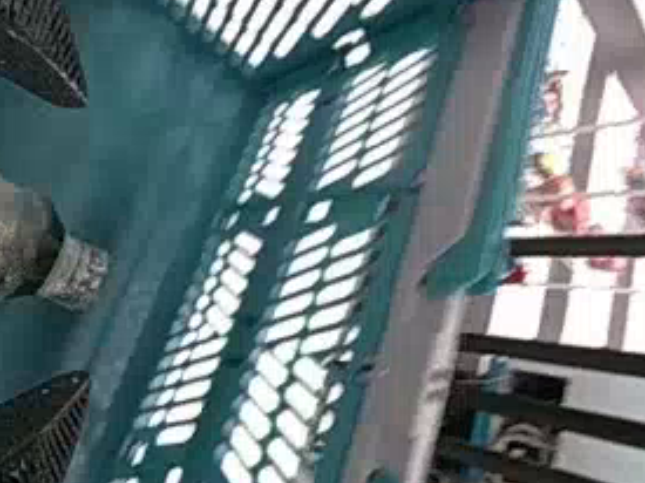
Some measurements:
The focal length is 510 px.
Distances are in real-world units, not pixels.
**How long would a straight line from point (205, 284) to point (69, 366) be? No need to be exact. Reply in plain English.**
About 10 centimetres, straight-line.

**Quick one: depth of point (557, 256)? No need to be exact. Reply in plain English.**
It's 150 centimetres away.

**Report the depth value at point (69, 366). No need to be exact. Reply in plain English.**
Somewhere near 33 centimetres.

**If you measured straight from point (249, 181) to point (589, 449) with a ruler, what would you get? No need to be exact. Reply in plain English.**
Straight line: 176 centimetres.

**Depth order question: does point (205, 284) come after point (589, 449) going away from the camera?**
no

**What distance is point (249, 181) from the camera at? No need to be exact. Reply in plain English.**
It's 39 centimetres away.

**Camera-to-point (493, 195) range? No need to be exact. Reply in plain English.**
Point (493, 195) sits about 23 centimetres away.

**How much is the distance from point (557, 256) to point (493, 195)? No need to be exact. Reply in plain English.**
141 centimetres or so.

